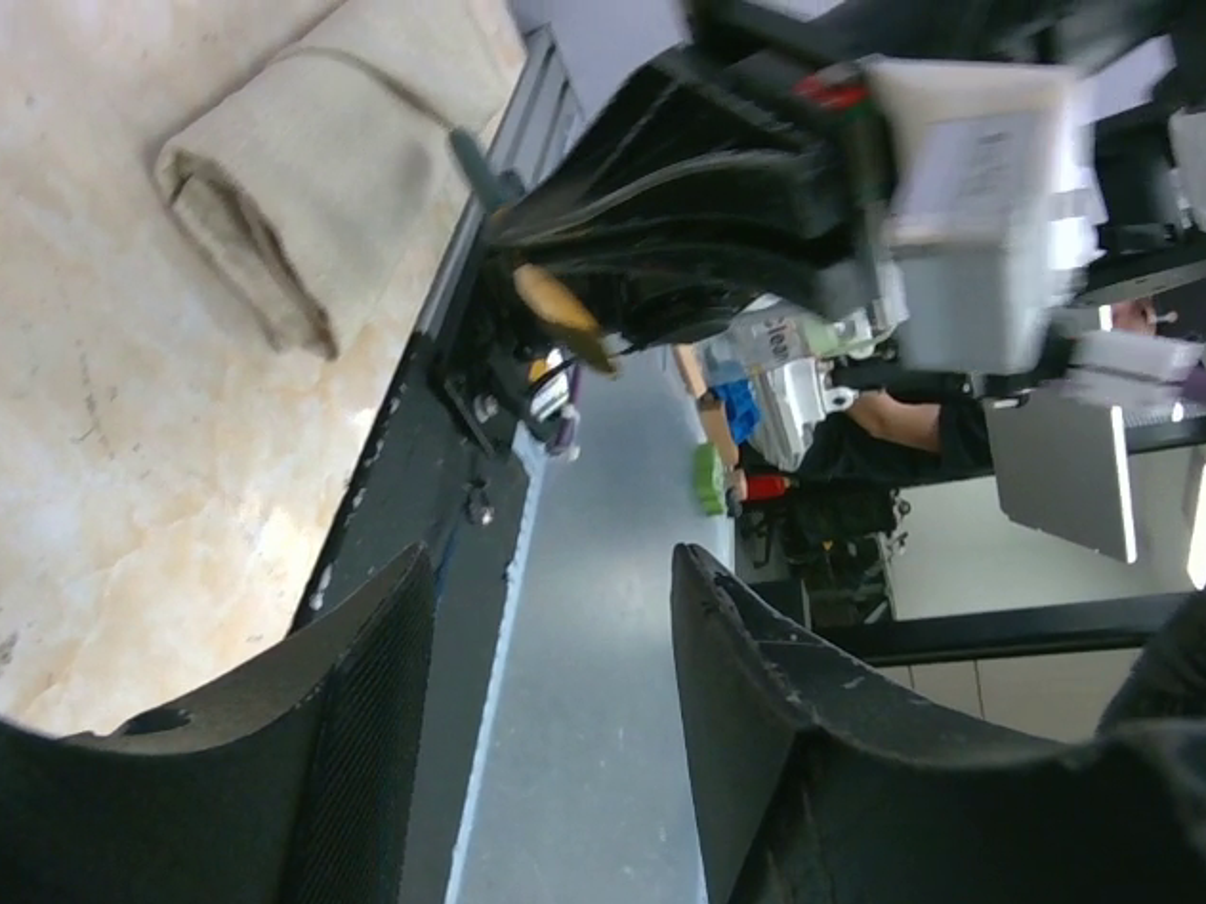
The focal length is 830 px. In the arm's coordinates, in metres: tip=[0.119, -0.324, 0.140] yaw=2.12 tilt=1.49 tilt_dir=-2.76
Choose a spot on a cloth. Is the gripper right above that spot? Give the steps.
Cloth: pixel (306, 172)
Going straight down, the gripper lands at: (66, 653)
Error right in the image ≈ 0.011 m
Error up in the image ≈ 0.162 m
Image right, in the arm's axes = (cos(yaw), sin(yaw)) = (cos(2.12), sin(2.12)) = (-0.522, 0.853)
Image up, in the arm's axes = (-sin(yaw), cos(yaw)) = (-0.853, -0.522)
Move = error right · image right + error up · image up = 0.011 · (-0.522, 0.853) + 0.162 · (-0.853, -0.522) = (-0.144, -0.075) m
New position = tip + move = (0.119, -0.324) + (-0.144, -0.075) = (-0.025, -0.399) m
Distance to move = √((-0.144)² + (-0.075)²) = 0.162 m
Lined up (within 0.02 m)? 0.162 ≥ 0.02, so no
